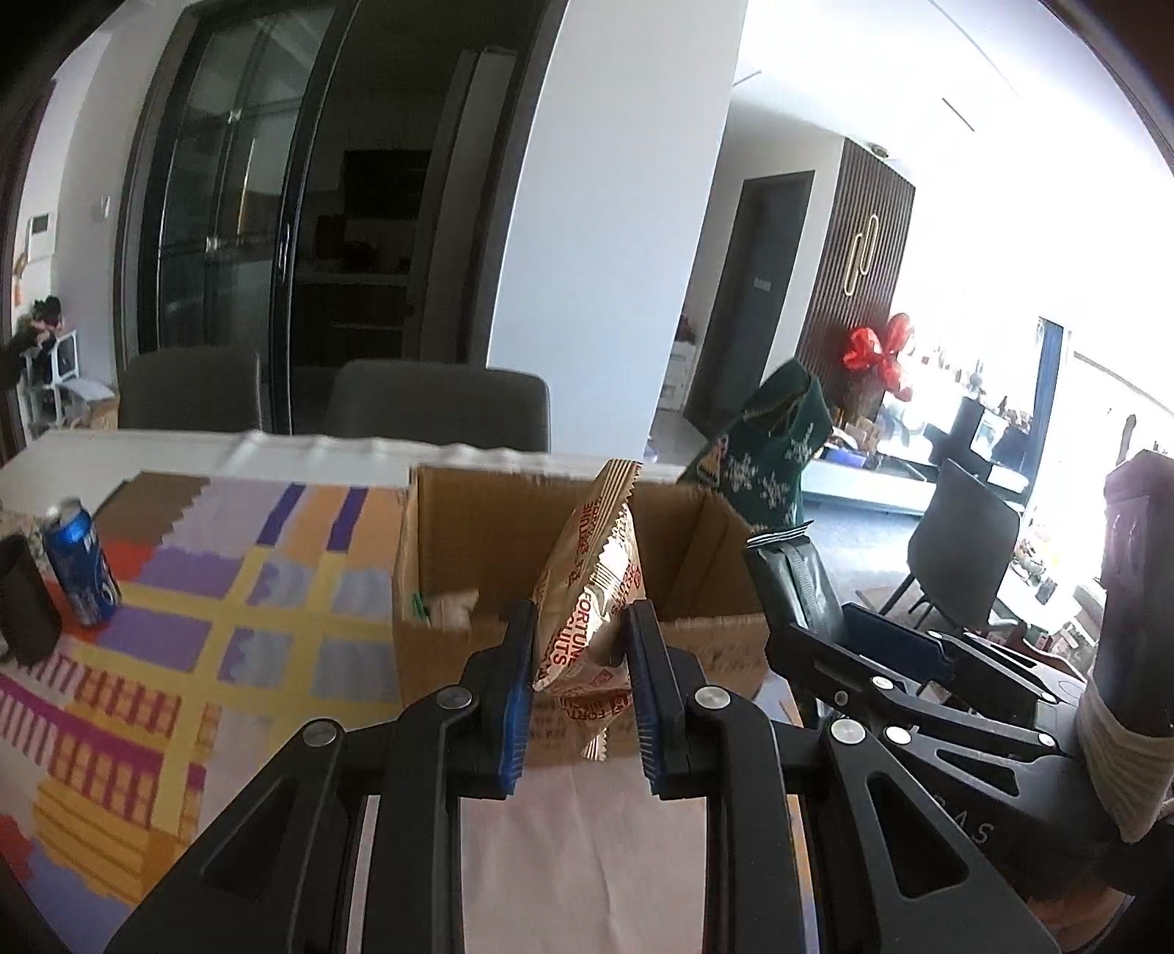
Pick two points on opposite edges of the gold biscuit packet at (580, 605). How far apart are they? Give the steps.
Actual size ~ 2.3 cm
Edge pixels: (533, 600), (622, 611)
Size in pixels = sqrt((622 - 533)**2 + (611 - 600)**2) = 90 px
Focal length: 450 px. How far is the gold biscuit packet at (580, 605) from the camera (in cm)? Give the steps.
Depth = focal length * actual size / size in pixels = 450 * 2.3 / 90 = 11.5 cm
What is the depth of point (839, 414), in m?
2.444
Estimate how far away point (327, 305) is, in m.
2.708
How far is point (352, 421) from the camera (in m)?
0.645
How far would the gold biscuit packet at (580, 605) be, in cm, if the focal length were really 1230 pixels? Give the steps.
Depth = focal length * actual size / size in pixels = 1230 * 2.3 / 90 = 31.4 cm
